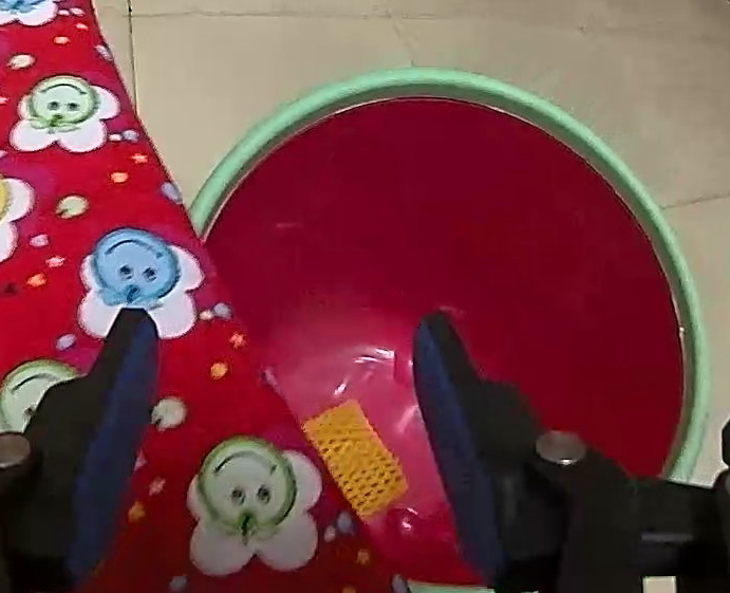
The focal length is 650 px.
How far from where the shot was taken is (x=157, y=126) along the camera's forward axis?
3.007 feet

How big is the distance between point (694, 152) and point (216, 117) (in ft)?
3.273

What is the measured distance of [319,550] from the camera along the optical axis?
0.545ft

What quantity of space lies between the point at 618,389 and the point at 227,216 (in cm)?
21.6

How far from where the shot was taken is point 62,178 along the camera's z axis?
193 millimetres

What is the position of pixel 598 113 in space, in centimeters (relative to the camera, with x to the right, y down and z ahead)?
(48.0, -34.9, 122.1)

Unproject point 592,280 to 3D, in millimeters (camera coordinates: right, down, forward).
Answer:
(125, -5, 345)

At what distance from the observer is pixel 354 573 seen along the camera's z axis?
0.165 meters

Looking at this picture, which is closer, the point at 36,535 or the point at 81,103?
the point at 36,535

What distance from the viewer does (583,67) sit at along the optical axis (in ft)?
4.244

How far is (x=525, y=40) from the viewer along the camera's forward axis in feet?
4.194

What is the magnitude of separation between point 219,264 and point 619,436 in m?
0.215

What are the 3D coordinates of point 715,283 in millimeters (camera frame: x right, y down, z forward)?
(648, 7, 1082)

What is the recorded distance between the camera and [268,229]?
32.4cm

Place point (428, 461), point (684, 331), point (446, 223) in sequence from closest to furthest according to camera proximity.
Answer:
point (684, 331)
point (446, 223)
point (428, 461)

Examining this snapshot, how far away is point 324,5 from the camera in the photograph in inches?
45.37

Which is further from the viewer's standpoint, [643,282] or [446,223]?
[446,223]

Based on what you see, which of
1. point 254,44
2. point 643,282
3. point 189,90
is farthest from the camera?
point 254,44

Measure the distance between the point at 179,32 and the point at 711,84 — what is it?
129.6 cm

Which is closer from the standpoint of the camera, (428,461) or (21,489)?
(21,489)

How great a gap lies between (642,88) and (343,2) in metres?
0.702

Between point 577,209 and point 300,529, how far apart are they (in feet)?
0.769

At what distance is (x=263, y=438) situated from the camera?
0.580 ft
